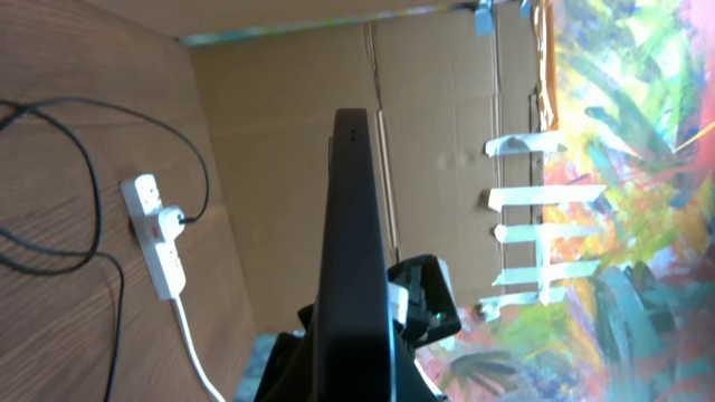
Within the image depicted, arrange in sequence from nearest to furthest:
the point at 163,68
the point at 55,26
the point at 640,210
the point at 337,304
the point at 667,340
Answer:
the point at 337,304 < the point at 55,26 < the point at 163,68 < the point at 640,210 < the point at 667,340

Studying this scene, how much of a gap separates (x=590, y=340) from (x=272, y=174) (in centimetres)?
109.7

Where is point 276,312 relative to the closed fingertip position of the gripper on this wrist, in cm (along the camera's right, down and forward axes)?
(-23.7, 28.8, 95.9)

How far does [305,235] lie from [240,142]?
0.298m

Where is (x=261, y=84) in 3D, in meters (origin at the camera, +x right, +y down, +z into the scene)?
(-0.239, -0.291, 0.898)

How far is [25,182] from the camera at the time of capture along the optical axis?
1.256ft

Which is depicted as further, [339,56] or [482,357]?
[482,357]

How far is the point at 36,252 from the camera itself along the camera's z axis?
38.2 centimetres

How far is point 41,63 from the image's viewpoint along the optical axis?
1.404 feet

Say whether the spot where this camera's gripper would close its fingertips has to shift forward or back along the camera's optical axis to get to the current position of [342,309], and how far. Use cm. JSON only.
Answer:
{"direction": "back", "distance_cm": 2.8}

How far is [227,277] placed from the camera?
35.19 inches

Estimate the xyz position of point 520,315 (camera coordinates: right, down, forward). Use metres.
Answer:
(0.492, 0.347, 1.100)

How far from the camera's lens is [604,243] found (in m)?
1.043

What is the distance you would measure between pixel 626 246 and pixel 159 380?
120.5 cm

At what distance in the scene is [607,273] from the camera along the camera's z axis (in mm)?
1070

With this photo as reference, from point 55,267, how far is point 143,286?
6.39 inches

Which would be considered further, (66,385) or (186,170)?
(186,170)

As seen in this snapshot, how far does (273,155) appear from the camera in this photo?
942 millimetres

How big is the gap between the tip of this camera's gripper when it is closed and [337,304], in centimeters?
3.1

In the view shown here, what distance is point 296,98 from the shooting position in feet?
2.979

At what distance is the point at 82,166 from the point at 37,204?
0.088 m

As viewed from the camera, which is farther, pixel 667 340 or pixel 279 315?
pixel 667 340

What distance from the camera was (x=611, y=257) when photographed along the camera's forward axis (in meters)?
1.057

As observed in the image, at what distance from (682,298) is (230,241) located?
135.1 cm

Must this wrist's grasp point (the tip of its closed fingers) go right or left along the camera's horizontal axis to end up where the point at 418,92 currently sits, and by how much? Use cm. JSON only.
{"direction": "right", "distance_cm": 15.1}

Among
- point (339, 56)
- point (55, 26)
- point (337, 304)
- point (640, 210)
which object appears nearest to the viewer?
point (337, 304)

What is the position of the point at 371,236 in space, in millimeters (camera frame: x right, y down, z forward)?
(3, 8, 83)
